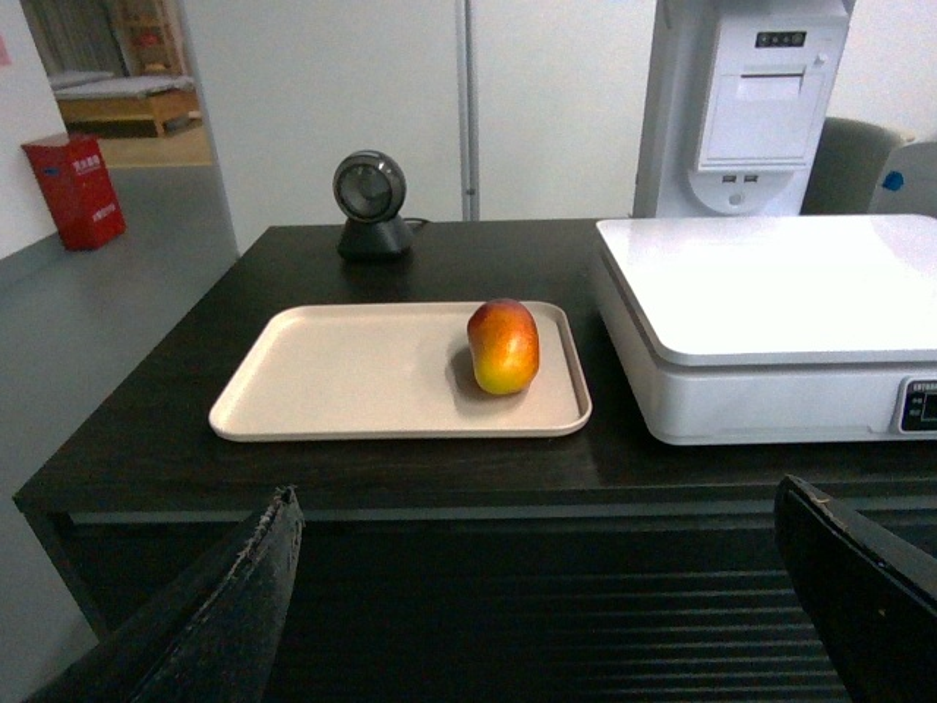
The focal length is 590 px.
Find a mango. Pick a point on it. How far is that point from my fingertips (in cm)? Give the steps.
Where the fingertips would meet: pixel (534, 497), depth ≈ 10.0 cm
Mango: pixel (504, 347), depth ≈ 47.1 cm
Forward = object depth − fingertip depth = 47.1 − 10.0 = 37.1 cm
Right of the fingertips ≈ 0.8 cm
Down from the fingertips ≈ -3.6 cm
Total distance = √(forward² + right² + down²) = √(37.1² + 0.8² + (-3.6)²) = 37.3 cm
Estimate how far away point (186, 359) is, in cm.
56.2
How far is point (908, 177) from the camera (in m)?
0.66
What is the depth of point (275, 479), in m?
0.41
